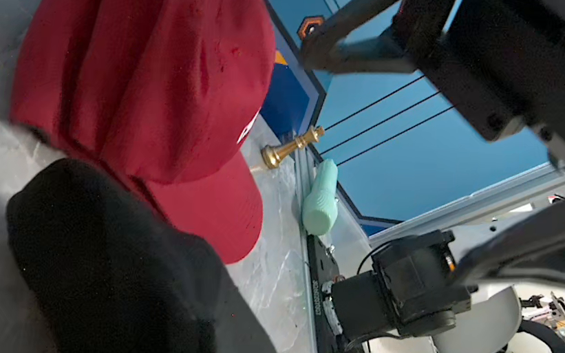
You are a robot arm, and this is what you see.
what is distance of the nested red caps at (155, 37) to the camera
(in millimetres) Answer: Maybe 239 millimetres.
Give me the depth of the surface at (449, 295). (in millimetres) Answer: Looks like 486 millimetres.
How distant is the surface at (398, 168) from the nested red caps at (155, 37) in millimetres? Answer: My estimate is 670 millimetres.
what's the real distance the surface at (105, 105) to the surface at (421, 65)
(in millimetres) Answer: approx 170 millimetres
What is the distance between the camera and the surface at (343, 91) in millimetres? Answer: Somewhere near 755 millimetres.
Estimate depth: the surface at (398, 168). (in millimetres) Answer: Close to 853 millimetres.
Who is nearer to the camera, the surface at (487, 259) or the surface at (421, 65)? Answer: The surface at (487, 259) is nearer the lens.
